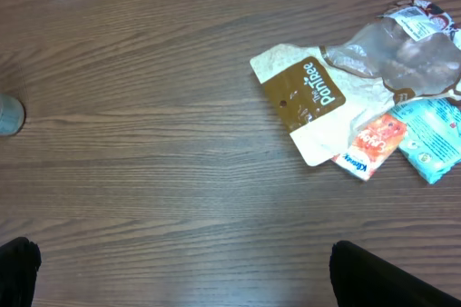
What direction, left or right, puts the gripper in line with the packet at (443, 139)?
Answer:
Right.
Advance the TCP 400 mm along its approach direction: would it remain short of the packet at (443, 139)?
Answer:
No.
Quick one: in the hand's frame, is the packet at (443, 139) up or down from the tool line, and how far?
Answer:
Down: 54 mm.
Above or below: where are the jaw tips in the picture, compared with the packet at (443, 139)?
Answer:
Below.
